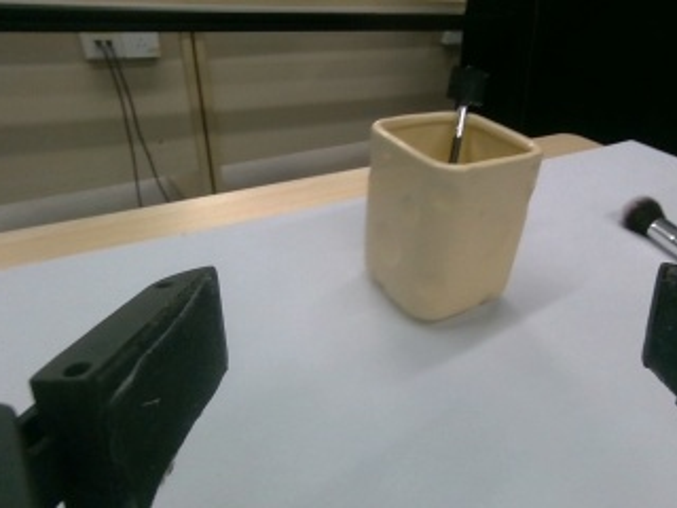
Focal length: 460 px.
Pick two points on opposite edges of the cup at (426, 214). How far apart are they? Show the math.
Actual span ≈ 9.6 cm
Edge pixels: (367, 209), (523, 224)
Span in pixels = √((523 − 367)² + (224 − 209)²) = 157 px
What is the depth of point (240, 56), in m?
1.36
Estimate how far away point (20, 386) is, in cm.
22.9
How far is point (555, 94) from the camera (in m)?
1.34
